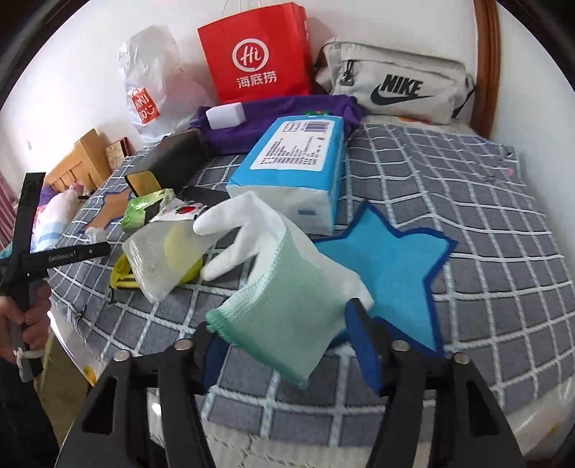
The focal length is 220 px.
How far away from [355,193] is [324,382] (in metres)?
0.185

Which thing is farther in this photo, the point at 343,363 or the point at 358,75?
the point at 358,75

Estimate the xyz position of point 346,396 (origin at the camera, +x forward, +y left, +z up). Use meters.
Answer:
(0.112, -0.034, -0.094)

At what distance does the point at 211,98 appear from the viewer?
1.502 ft

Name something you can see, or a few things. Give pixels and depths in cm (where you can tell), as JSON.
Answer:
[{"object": "blue star", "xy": [387, 259], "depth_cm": 16.7}, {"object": "tissue pack", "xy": [291, 158], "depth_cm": 18.6}, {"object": "white glove", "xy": [284, 277]}]

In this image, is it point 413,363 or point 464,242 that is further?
point 464,242

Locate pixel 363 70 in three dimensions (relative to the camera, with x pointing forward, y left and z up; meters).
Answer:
(0.333, -0.146, 0.357)

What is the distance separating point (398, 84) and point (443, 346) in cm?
46.1

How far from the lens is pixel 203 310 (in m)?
0.167

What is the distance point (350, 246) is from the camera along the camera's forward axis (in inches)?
7.22

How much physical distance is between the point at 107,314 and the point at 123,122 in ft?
2.875

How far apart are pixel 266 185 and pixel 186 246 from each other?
0.084 metres

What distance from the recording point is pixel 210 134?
415mm

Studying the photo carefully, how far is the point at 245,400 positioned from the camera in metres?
0.118

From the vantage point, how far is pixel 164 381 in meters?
0.053

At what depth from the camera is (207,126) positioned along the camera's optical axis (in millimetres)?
431

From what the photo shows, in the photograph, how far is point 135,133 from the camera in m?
0.650

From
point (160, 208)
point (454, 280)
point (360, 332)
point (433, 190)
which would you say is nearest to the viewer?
point (360, 332)
